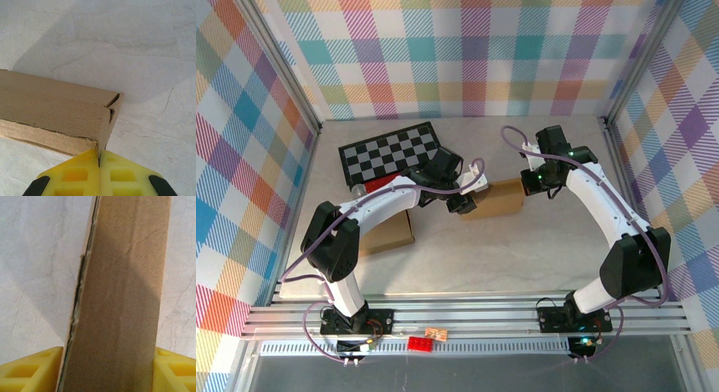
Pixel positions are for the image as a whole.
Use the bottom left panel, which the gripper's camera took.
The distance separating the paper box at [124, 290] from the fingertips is 44 mm.
